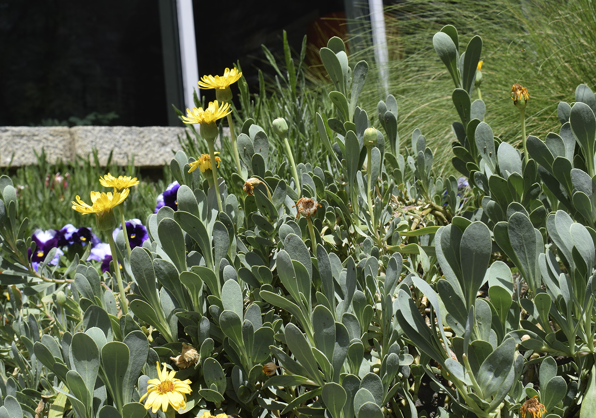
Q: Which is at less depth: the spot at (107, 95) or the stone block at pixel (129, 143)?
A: The stone block at pixel (129, 143).
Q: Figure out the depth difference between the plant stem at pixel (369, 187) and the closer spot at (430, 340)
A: About 17cm.
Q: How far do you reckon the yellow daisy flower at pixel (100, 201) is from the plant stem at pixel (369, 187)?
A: About 28cm.
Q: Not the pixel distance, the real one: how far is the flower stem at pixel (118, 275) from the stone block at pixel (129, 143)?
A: About 197cm.
